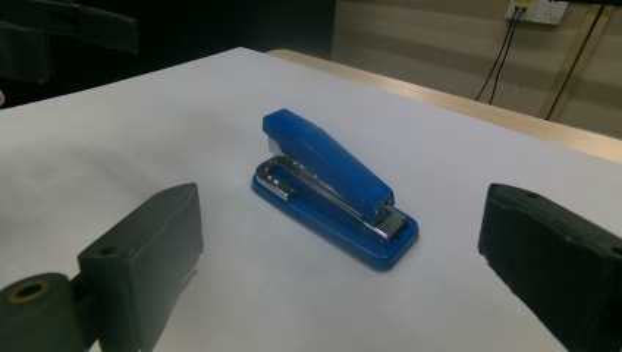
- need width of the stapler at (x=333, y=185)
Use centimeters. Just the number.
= 5.8
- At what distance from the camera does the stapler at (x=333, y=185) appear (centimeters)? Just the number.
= 21.5
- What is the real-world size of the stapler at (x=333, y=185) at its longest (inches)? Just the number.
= 5.1
